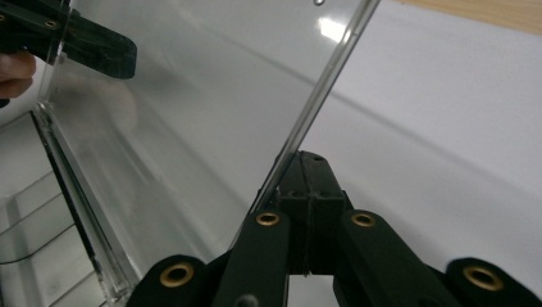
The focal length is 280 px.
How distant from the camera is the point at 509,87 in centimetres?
17.6

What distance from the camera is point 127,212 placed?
0.170 meters

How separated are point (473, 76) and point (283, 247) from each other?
199mm

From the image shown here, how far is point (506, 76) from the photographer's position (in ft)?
0.598

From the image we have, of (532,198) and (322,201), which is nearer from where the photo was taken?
(322,201)

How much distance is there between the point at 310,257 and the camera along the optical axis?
0.076m

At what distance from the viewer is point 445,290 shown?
0.047 metres

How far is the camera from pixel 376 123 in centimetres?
17.8

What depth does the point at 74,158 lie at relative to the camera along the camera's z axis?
150 mm

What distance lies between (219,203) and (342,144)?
8.3cm

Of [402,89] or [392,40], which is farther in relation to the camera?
[392,40]

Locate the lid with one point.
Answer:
(194, 95)

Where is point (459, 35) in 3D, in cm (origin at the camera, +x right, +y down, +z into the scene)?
(14.7, -9.2, 21.6)

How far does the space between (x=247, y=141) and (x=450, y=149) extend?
121mm

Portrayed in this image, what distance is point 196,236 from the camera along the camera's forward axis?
0.501 feet

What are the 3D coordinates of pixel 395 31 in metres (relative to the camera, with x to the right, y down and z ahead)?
(0.104, -0.102, 0.232)

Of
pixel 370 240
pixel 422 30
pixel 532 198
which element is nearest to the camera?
pixel 370 240

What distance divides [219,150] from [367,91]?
111mm
